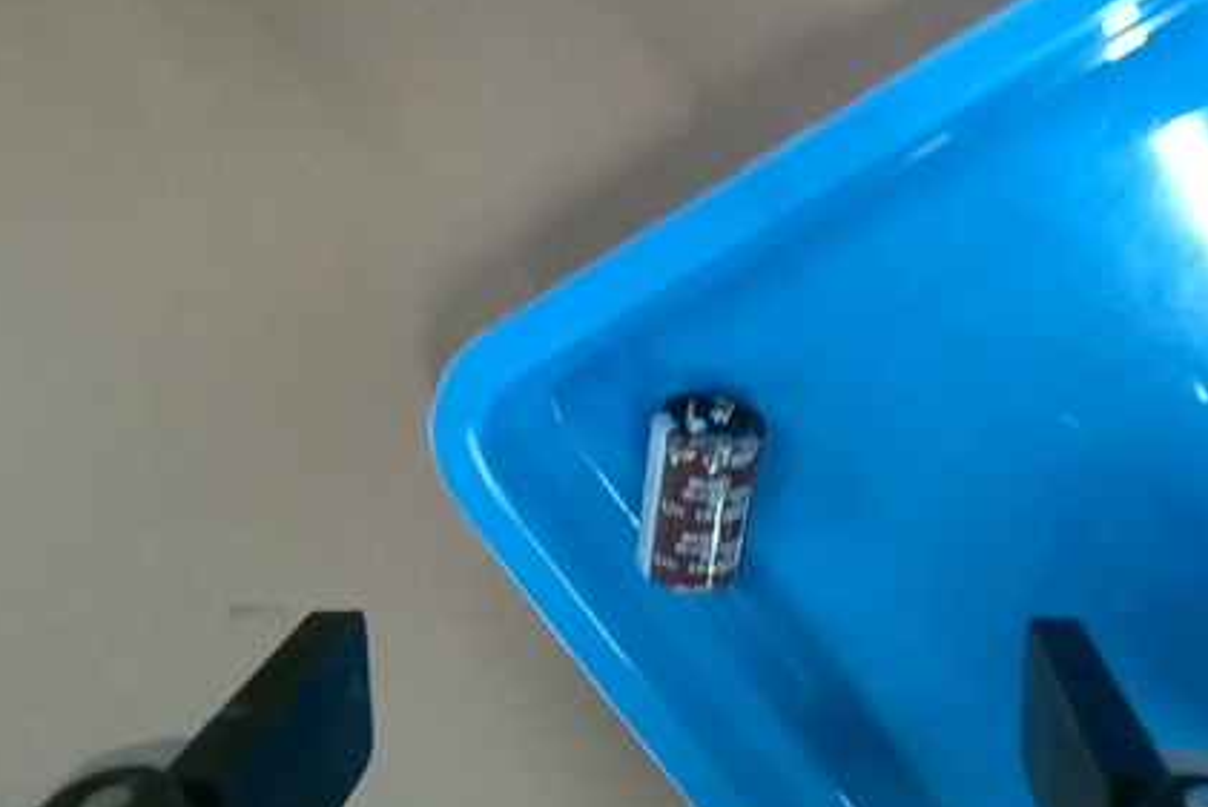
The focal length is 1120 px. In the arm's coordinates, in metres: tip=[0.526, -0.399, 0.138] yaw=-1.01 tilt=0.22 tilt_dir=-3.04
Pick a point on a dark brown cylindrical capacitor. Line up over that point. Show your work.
Dark brown cylindrical capacitor: pixel (704, 432)
Where the gripper would land: (780, 336)
Gap right in the picture ~ -0.018 m
Gap up in the picture ~ -0.017 m
Picture right, in the arm's axes = (cos(yaw), sin(yaw)) = (cos(-1.01), sin(-1.01)) = (0.532, -0.847)
Picture up, in the arm's axes = (-sin(yaw), cos(yaw)) = (0.847, 0.532)
Move = gap right * picture right + gap up * picture up = -0.018 * (0.532, -0.847) + (-0.017) * (0.847, 0.532) = (-0.024, 0.006) m
New position = tip + move = (0.526, -0.399) + (-0.024, 0.006) = (0.502, -0.393) m
Length of the move = sqrt((-0.024)**2 + 0.006**2) = 0.025 m
Lined up to begin with (within 0.02 m)? 0.025 >= 0.02, so no
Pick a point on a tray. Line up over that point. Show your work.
Tray: pixel (1175, 323)
Where the gripper would land: (780, 336)
Gap right in the picture ~ 0.103 m
Gap up in the picture ~ 0.005 m
Picture right, in the arm's axes = (cos(yaw), sin(yaw)) = (cos(-1.01), sin(-1.01)) = (0.532, -0.847)
Picture up, in the arm's axes = (-sin(yaw), cos(yaw)) = (0.847, 0.532)
Move = gap right * picture right + gap up * picture up = 0.103 * (0.532, -0.847) + 0.005 * (0.847, 0.532) = (0.059, -0.085) m
New position = tip + move = (0.526, -0.399) + (0.059, -0.085) = (0.585, -0.484) m
Length of the move = sqrt(0.059**2 + (-0.085)**2) = 0.103 m
Lined up to begin with (within 0.02 m)? 0.103 >= 0.02, so no
